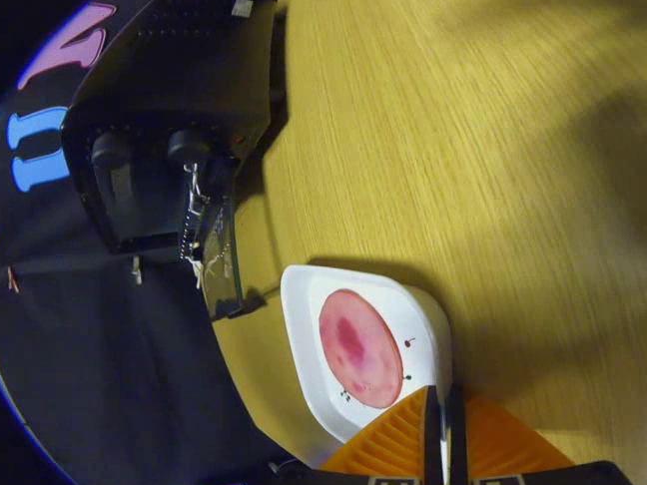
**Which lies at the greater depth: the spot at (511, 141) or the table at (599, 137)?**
spot at (511, 141)

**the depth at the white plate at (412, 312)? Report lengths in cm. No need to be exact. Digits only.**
15

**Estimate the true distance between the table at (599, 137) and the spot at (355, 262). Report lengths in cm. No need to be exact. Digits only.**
15

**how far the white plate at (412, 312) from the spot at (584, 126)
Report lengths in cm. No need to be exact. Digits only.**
12

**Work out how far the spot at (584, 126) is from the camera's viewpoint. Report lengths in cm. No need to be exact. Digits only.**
8

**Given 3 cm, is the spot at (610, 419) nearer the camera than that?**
No

